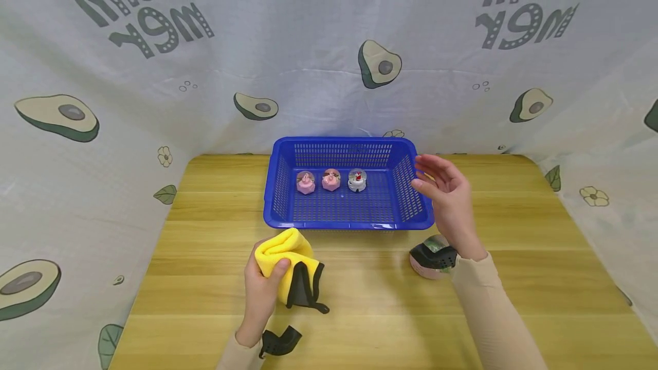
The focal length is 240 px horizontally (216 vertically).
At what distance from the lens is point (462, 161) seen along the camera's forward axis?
0.685 meters

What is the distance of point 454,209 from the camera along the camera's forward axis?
1.075 feet

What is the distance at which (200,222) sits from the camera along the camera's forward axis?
582 mm

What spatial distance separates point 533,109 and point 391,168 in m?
0.335

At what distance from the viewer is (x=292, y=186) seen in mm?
628

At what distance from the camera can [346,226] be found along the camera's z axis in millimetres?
577

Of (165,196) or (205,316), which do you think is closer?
(205,316)

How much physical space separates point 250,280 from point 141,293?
0.315 m

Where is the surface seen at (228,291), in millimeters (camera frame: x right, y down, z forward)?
(-183, 239, 483)

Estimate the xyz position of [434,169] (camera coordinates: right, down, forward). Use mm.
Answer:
(185, -28, 384)

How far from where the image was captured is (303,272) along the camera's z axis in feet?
1.124

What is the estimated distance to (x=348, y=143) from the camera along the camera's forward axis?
0.614m

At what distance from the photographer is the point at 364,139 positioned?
0.593 m

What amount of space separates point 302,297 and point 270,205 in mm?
207

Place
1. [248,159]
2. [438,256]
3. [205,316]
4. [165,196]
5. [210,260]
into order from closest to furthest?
[438,256] → [205,316] → [210,260] → [165,196] → [248,159]

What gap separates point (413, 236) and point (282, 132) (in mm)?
428

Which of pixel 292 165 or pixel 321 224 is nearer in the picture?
pixel 321 224

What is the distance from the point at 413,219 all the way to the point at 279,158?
13.61 inches

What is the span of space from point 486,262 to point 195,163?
27.59 inches

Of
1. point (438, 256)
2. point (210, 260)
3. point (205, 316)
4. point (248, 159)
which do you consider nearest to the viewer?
point (438, 256)

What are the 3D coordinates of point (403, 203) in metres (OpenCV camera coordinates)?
(0.204, 0.051, 0.580)

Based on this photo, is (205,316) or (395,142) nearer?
(205,316)

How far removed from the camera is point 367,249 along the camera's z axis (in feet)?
1.805
